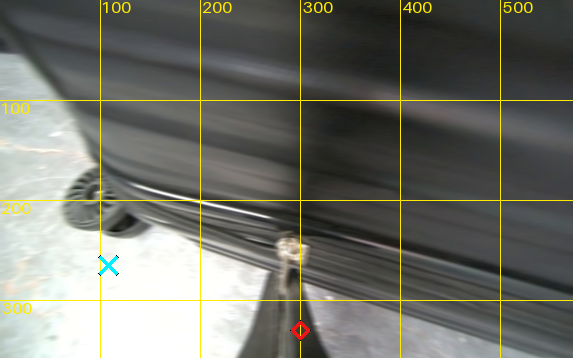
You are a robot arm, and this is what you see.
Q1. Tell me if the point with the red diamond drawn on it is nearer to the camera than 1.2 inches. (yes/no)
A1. no

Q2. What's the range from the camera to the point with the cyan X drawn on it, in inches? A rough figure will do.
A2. 7 inches

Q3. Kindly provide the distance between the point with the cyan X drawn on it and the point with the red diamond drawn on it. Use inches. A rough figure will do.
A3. 8 inches

